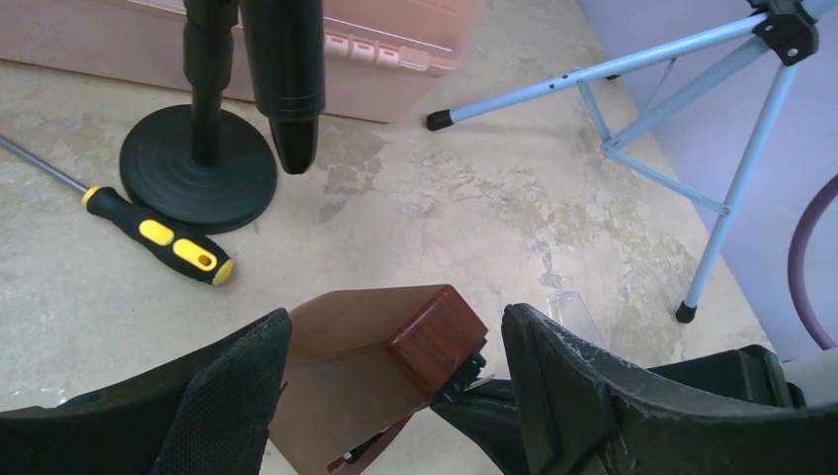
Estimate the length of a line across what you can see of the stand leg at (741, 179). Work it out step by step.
Actual size ≈ 29.5 cm
Edges: (682, 321), (789, 66)
Size in the image = √((789 − 682)² + (321 − 66)²) = 277 px
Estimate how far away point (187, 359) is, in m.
0.096
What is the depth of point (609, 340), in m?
0.463
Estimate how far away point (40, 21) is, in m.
0.263
